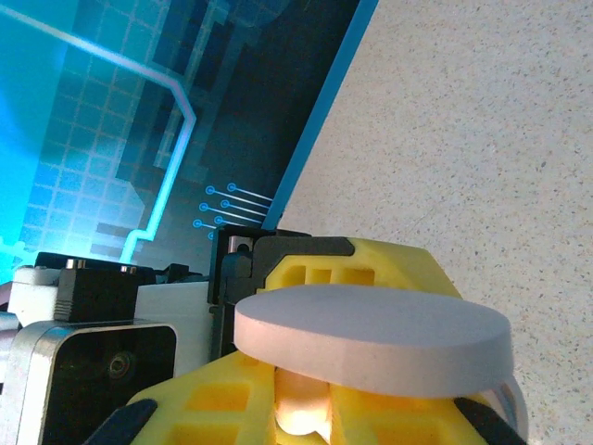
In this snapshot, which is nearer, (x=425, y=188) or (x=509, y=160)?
(x=509, y=160)

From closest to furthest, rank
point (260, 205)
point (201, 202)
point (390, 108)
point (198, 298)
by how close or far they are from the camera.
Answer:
1. point (198, 298)
2. point (390, 108)
3. point (201, 202)
4. point (260, 205)

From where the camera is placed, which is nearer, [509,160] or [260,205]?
[509,160]

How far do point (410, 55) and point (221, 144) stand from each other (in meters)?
0.358

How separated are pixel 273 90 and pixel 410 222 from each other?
1.274ft

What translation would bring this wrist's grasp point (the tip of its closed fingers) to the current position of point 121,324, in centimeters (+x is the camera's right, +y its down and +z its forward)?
(-5.4, -0.5, 1.5)

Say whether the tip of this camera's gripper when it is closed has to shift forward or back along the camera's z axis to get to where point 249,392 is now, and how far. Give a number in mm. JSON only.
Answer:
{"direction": "back", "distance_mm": 26}

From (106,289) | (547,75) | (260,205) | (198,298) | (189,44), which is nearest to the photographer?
(106,289)

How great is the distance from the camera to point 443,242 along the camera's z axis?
41.3 centimetres

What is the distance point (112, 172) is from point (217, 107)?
21.5 cm

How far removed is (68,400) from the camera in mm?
92

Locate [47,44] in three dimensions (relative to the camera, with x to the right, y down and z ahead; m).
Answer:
(-0.359, -0.261, 0.514)

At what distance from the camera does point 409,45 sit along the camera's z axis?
1.745 ft

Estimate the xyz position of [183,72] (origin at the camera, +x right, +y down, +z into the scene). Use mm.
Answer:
(-192, -258, 606)

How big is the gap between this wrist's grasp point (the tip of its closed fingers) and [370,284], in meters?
0.029

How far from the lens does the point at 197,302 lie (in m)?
0.151

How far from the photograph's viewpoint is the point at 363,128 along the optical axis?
574mm

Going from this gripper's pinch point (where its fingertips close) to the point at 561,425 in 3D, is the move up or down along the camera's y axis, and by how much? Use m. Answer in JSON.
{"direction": "down", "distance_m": 0.125}

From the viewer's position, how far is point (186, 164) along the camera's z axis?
2.202 feet

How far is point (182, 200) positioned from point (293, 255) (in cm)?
61.9

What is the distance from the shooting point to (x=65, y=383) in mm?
92

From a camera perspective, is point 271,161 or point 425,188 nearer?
point 425,188

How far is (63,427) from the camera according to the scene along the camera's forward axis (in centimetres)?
9.1

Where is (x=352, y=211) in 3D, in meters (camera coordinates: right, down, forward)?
(0.083, -0.022, 0.551)

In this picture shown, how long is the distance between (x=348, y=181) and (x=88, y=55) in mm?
439

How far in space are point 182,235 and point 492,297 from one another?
22.23 inches

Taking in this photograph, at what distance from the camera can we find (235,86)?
652 mm
